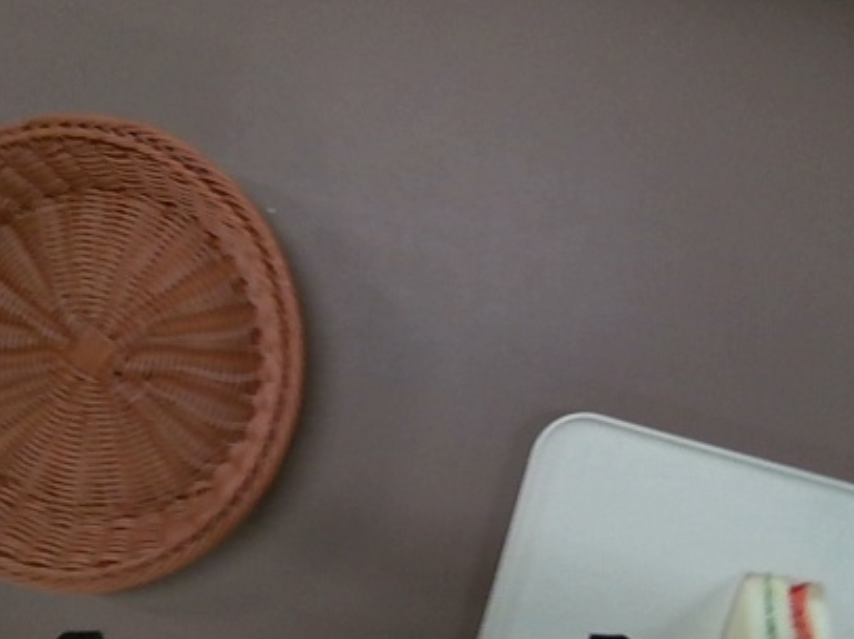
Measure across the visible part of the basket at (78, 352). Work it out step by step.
True span: about 28.7 cm
Edges: (75, 118), (75, 589)
Apparent span = 589 - 118 = 471 px
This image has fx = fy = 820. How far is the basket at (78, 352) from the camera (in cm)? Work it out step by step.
Distance = focal length * true span / apparent span = 820 * 28.7 / 471 = 50.0 cm
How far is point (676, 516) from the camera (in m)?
0.526
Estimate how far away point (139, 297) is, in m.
0.531
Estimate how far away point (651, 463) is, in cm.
52.6
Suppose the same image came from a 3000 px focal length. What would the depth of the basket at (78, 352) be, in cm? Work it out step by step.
Distance = focal length * true span / apparent span = 3000 * 28.7 / 471 = 182.8 cm
